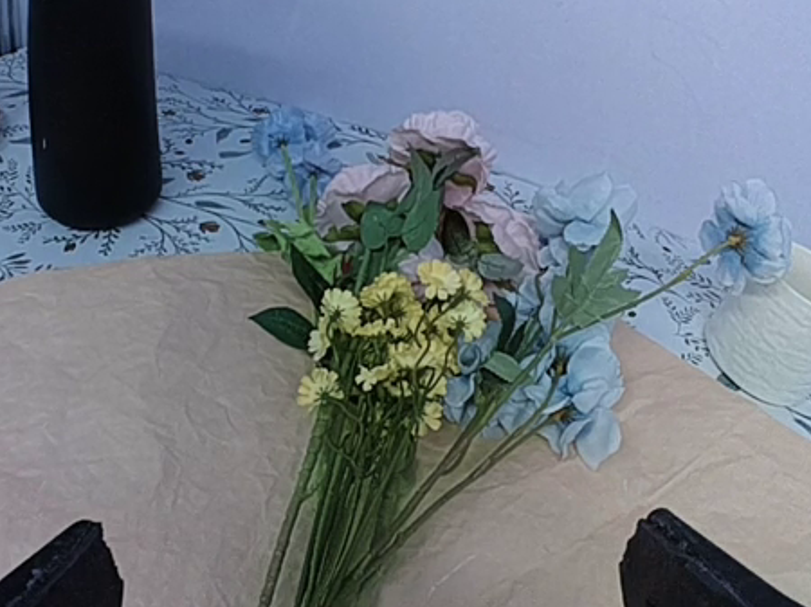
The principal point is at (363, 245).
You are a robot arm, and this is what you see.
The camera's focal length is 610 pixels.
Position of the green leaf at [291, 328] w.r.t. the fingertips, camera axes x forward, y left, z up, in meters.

(0.218, 0.038, 0.009)

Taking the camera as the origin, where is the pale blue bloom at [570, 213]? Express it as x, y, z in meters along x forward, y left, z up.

(0.354, -0.124, 0.019)

